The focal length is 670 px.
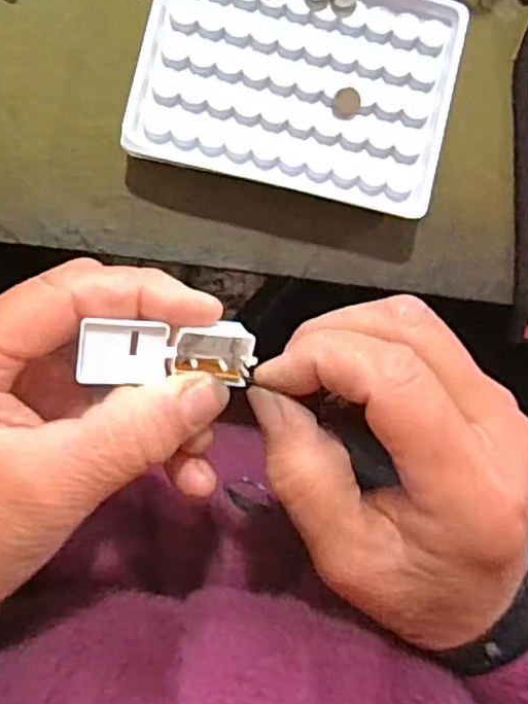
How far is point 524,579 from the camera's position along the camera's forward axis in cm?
23.5

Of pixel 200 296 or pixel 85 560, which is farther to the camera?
pixel 85 560

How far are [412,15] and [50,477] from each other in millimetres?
225

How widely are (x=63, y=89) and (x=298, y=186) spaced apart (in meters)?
0.113

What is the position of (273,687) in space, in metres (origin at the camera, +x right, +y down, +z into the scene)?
(0.002, 0.104, 0.232)

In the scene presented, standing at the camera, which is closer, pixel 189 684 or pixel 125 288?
pixel 125 288

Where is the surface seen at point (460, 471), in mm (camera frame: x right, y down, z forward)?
(54, 32, 197)

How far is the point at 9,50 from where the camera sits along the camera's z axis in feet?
0.904

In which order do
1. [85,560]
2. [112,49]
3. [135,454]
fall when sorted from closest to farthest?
1. [135,454]
2. [112,49]
3. [85,560]

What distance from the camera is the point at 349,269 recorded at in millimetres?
300

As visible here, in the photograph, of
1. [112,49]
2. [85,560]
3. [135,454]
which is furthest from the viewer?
[85,560]

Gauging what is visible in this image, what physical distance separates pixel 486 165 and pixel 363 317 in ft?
0.431

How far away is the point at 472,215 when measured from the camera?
303 millimetres

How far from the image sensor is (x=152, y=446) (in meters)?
0.203

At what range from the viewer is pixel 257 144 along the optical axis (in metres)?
0.270

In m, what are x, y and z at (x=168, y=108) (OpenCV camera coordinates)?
(-0.040, -0.102, 0.267)

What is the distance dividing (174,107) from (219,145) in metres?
0.025

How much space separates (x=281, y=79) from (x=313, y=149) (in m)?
0.032

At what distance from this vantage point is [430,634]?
0.231 metres

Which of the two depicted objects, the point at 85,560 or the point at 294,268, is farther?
the point at 85,560

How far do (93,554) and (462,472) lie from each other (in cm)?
20.5

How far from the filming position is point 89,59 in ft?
0.909

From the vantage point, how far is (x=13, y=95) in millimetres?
279
